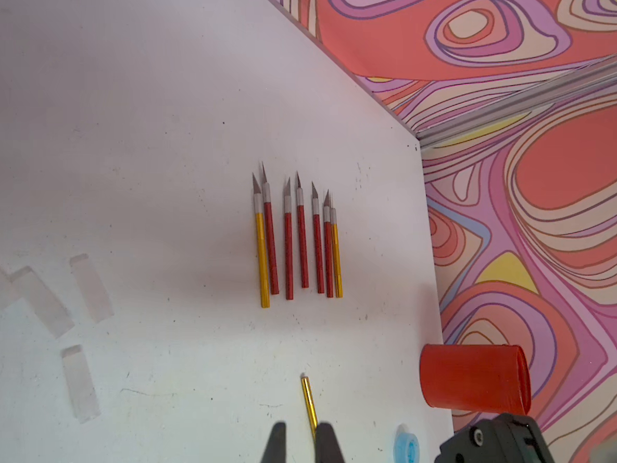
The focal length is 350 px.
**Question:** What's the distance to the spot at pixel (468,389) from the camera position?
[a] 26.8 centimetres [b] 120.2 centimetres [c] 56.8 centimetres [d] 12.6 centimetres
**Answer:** c

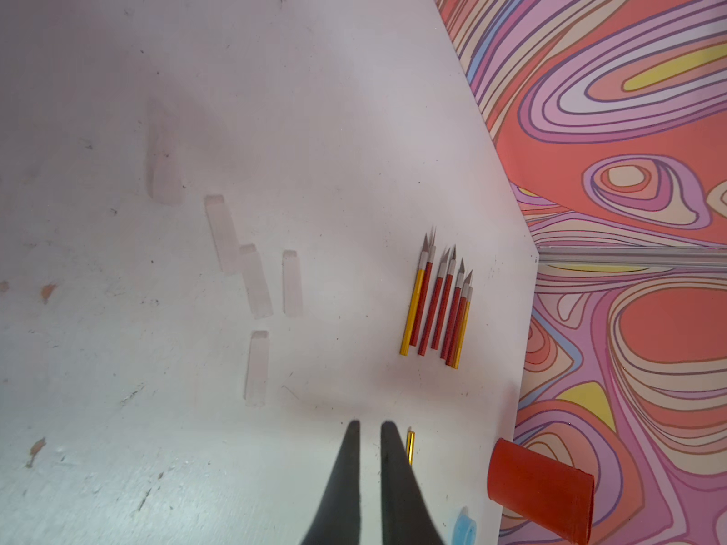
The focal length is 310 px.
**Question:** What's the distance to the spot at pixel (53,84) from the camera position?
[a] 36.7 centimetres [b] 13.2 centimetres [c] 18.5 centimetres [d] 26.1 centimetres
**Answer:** b

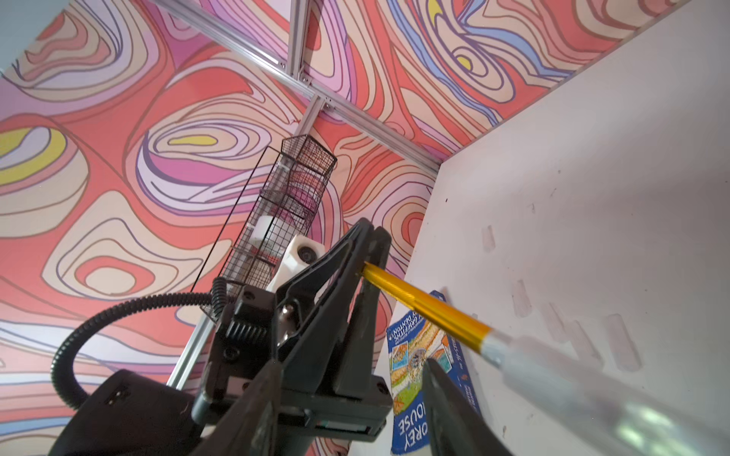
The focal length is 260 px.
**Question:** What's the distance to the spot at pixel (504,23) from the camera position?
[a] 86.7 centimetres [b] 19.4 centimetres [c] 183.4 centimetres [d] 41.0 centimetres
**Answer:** d

